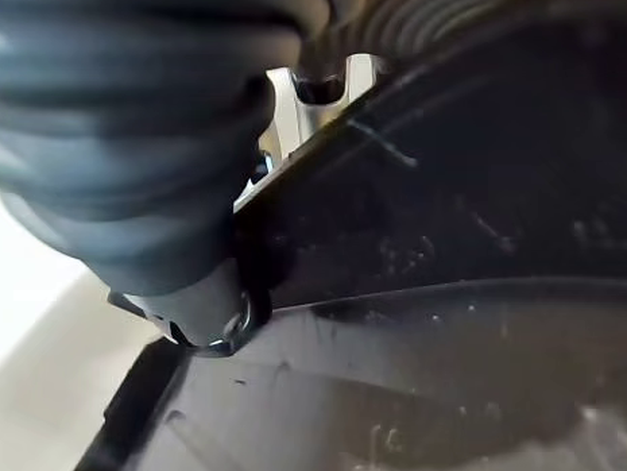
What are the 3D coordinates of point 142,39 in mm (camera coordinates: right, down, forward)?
(-21, -24, 53)

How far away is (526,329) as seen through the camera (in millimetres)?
103

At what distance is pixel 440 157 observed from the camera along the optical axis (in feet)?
0.30

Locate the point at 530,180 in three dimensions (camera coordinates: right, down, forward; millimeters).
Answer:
(47, -12, 90)

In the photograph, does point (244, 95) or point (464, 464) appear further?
point (464, 464)

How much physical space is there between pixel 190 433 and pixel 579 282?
12.7 cm

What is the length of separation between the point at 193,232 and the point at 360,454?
73 millimetres

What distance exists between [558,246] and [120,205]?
94 millimetres

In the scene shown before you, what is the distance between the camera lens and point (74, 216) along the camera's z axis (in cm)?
7.5

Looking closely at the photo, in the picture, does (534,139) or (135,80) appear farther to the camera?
(534,139)

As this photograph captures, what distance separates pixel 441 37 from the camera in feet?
0.25

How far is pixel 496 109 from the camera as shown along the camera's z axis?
0.269 ft

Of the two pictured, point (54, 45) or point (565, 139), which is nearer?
point (54, 45)

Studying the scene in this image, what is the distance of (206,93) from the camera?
0.06 meters

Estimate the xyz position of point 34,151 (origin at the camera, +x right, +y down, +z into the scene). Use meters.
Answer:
(-0.040, -0.012, 0.064)

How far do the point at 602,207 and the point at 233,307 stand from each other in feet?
0.29

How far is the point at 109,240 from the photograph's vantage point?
0.08 metres

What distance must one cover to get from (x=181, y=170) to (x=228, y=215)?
1.8 cm

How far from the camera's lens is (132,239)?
0.08m

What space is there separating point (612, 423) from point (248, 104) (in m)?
0.10

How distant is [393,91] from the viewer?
8.4 centimetres
